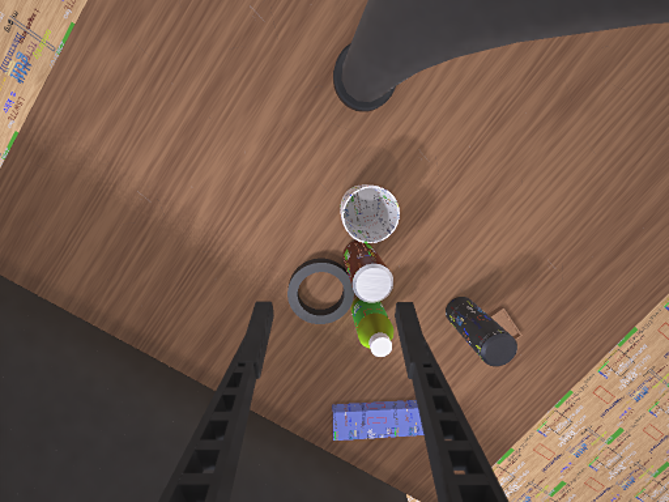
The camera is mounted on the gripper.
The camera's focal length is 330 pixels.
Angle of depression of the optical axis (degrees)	74°
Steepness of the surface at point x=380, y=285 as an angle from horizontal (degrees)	0°
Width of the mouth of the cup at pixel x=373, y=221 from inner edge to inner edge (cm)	7.2 cm
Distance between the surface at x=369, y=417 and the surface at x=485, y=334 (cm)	28.0 cm
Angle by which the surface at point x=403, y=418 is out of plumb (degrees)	90°
